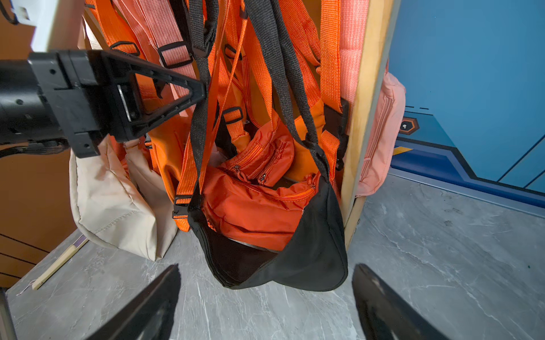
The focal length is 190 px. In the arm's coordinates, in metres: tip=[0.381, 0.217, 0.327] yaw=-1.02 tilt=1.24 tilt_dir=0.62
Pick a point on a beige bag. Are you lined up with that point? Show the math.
Beige bag: pixel (122, 209)
Where the gripper would land if lowered straight down: (303, 338)
Offset right in the picture ≈ -0.311 m
Offset up in the picture ≈ 0.165 m
Picture right, in the arm's axes = (cos(yaw), sin(yaw)) = (cos(-1.02), sin(-1.02)) = (0.523, -0.852)
Picture up, in the arm's axes = (-sin(yaw), cos(yaw)) = (0.852, 0.523)
Move = offset right * picture right + offset up * picture up = -0.311 * (0.523, -0.852) + 0.165 * (0.852, 0.523) = (-0.022, 0.351) m
New position = tip + move = (0.381, 0.217) + (-0.022, 0.351) = (0.359, 0.568) m
Length of the move = sqrt((-0.022)^2 + 0.351^2) = 0.352 m
Lined up (within 0.02 m)? 0.352 >= 0.02, so no
